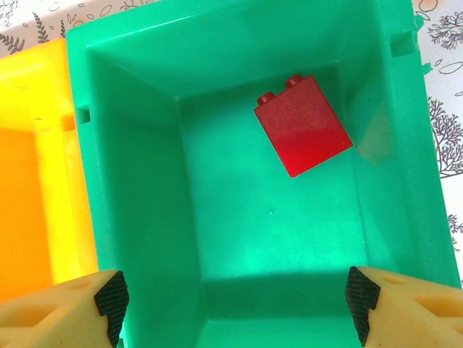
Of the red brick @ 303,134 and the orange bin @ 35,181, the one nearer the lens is the red brick.
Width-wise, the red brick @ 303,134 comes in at 3.1 centimeters.
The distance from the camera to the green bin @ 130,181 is 11.8 centimeters.
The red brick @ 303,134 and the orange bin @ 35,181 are 19.3 centimeters apart.
